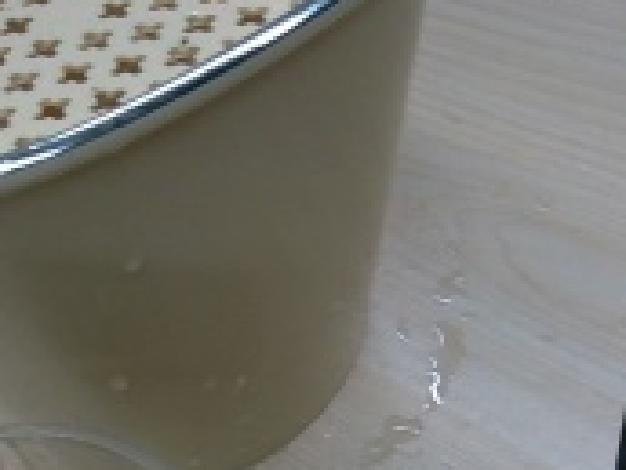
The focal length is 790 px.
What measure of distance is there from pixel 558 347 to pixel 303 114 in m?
0.133

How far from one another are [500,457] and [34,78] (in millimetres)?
150

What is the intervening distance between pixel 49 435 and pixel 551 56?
0.804 ft

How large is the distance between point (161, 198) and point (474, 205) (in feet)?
0.550

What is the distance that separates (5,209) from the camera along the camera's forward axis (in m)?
0.109

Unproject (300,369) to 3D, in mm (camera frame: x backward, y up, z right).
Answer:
(-193, -33, -4)

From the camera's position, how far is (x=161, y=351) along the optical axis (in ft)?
0.499

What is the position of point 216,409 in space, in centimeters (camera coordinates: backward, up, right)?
(-17.8, -4.0, -2.2)

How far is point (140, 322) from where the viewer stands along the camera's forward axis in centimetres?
14.3

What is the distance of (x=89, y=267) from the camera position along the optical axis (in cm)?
12.6

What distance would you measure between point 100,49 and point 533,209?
15.9 centimetres

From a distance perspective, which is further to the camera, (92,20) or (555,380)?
(555,380)

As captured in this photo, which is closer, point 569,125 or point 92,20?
point 92,20

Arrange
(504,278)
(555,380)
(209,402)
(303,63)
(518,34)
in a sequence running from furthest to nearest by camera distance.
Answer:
(518,34), (504,278), (555,380), (209,402), (303,63)

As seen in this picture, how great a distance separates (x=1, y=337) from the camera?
0.134m

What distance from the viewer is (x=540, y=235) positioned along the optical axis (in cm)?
26.4

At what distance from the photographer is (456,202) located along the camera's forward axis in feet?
0.902

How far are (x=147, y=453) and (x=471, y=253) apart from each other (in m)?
0.127

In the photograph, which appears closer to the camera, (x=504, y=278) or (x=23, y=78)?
(x=23, y=78)

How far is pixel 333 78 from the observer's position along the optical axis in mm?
136

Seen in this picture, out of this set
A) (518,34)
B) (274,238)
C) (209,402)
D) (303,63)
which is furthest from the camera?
(518,34)

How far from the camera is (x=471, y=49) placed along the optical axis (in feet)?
1.086

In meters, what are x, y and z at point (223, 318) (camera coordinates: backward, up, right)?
(-0.157, -0.017, -0.018)
